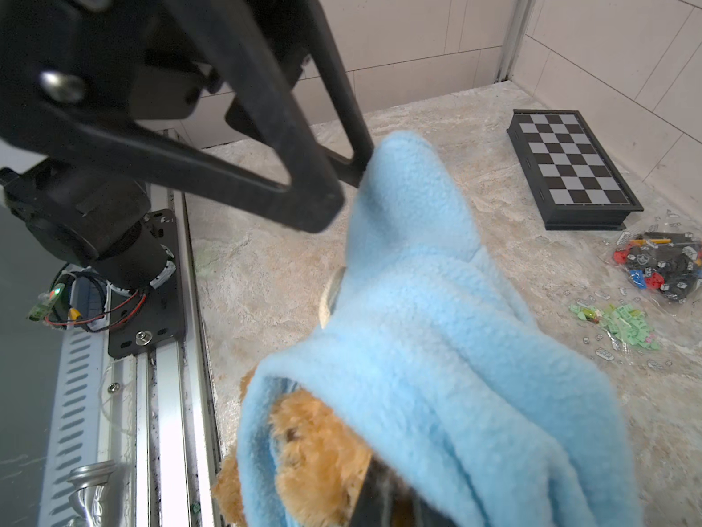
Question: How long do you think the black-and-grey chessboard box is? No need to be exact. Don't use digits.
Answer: two hundred fifty-five millimetres

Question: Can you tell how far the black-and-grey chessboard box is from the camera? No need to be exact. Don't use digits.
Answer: four hundred forty-four millimetres

